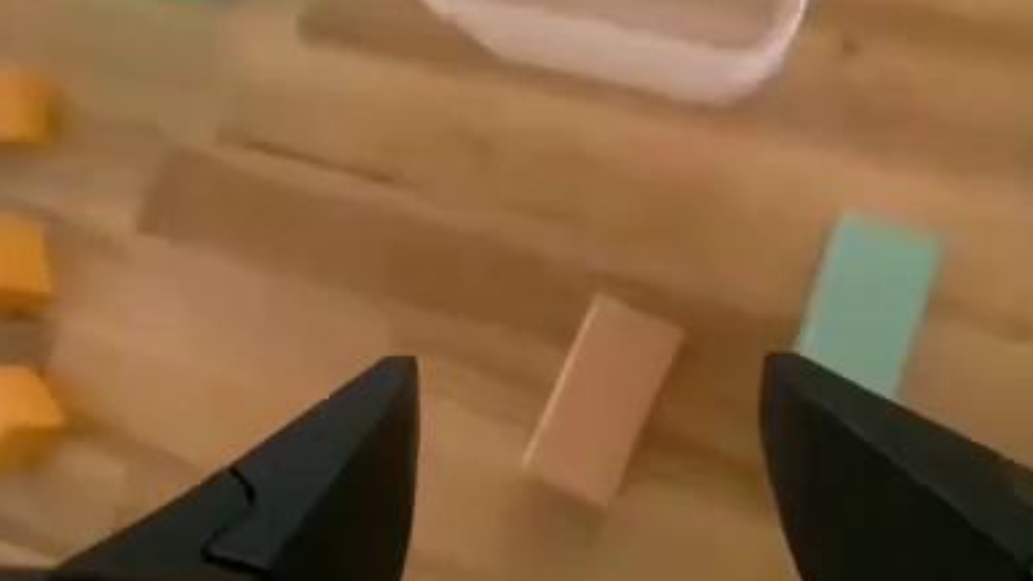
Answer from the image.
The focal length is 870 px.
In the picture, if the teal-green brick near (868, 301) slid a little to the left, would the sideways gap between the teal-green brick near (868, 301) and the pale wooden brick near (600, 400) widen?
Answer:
no
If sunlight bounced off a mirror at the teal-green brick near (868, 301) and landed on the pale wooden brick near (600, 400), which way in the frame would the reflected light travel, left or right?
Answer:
left
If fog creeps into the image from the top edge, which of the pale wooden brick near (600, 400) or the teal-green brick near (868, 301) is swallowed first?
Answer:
the teal-green brick
